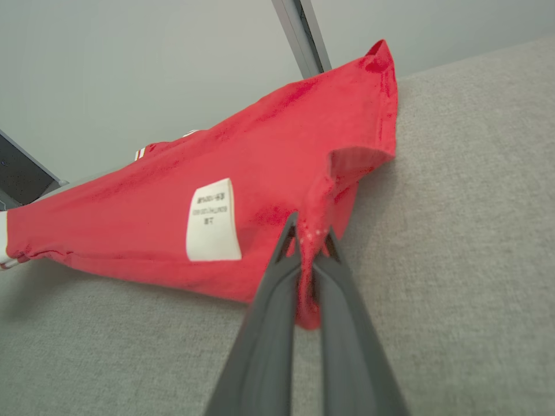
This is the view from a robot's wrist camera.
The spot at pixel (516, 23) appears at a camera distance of 42.3cm.
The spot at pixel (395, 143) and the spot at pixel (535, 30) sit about 49.3cm from each other.
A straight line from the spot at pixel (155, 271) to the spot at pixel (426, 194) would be 18.3cm long.
